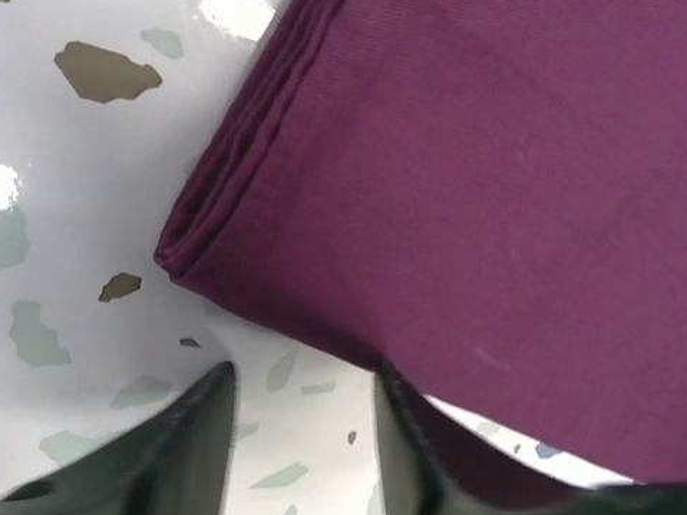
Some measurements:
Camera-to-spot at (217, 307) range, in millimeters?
About 141 mm.
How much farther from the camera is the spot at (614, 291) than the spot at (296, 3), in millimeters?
About 66 mm.
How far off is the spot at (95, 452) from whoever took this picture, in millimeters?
About 86 mm.
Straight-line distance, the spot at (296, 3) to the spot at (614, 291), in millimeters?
About 135 mm.
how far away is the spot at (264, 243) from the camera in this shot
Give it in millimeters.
About 137 mm.
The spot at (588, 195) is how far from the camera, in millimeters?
About 163 mm.
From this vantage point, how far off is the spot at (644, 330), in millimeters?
About 197 mm.
